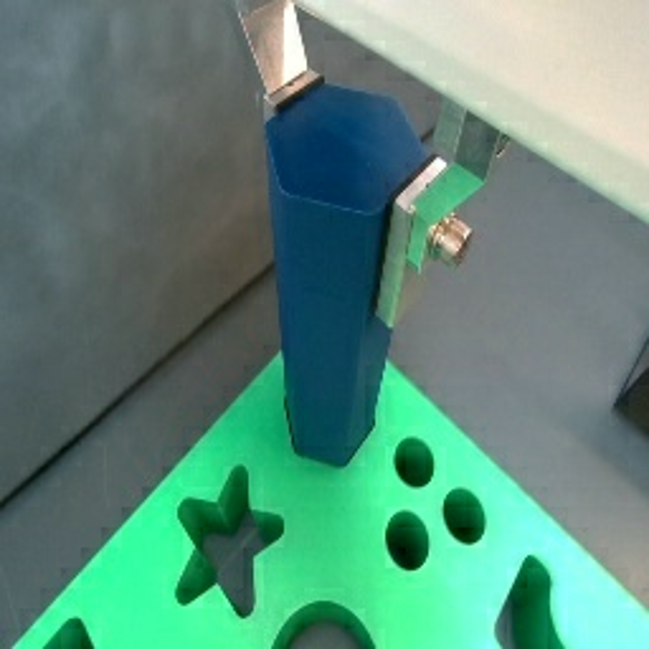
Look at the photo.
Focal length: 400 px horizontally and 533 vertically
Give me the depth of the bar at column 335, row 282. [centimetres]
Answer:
12.0 cm.
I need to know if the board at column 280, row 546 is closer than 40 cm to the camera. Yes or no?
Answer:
Yes.
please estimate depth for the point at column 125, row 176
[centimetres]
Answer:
26.9 cm.
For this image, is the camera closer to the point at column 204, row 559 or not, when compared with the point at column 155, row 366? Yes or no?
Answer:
Yes.
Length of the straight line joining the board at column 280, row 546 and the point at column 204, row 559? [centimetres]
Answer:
4.4 cm.
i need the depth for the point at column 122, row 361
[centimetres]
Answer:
28.0 cm.
